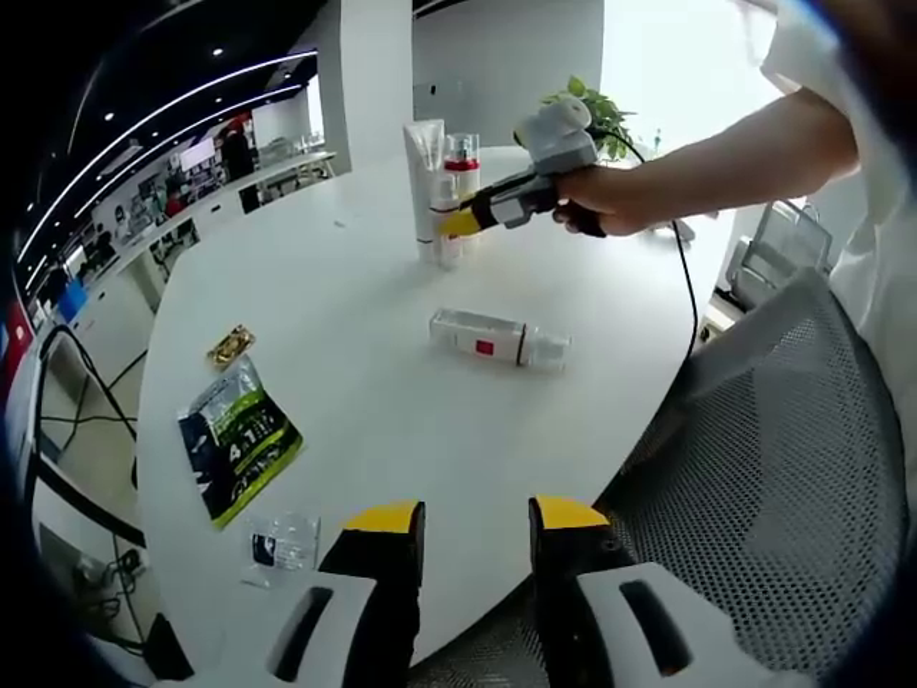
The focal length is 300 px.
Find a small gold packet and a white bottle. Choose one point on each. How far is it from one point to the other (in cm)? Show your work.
Small gold packet: at (237, 343), depth: about 28.2 cm
White bottle: at (482, 336), depth: about 25.6 cm
Offset across the image: about 29.0 cm
Depth offset = 28.2 - 25.6 = 2.6 cm
Distance = sqrt(offset across the image^2 + depth offset^2) = sqrt(29.0^2 + 2.6^2) = 29.1 cm
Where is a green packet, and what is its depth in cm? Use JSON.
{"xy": [239, 437], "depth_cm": 20.1}
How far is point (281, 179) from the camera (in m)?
2.613
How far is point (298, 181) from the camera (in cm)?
279.4
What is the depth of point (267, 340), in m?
0.285
